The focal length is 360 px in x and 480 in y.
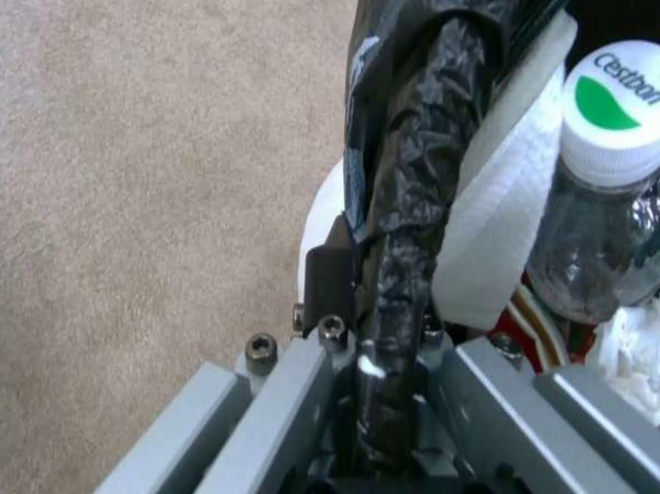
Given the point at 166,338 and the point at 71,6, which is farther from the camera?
the point at 71,6

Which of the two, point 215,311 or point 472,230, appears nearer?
point 472,230

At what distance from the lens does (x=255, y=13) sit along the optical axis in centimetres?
72.1

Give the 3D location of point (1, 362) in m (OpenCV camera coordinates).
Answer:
(-0.366, 0.097, 0.392)

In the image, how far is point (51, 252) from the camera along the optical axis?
1.460ft

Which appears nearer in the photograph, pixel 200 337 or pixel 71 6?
pixel 200 337

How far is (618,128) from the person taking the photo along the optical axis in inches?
4.23

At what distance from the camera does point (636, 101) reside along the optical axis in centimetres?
10.6

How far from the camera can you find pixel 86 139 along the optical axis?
508mm

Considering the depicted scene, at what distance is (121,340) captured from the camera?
1.454 ft

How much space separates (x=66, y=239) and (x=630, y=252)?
55.6cm

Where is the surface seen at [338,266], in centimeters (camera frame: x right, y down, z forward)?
(0.3, 0.5, 11.6)

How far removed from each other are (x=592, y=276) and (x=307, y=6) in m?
0.779

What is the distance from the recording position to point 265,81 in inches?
26.39

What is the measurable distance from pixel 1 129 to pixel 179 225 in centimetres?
24.6

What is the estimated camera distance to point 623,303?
0.146 meters

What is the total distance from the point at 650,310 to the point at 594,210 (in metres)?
0.048

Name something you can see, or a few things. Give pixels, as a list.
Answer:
- clear bottle [605,220]
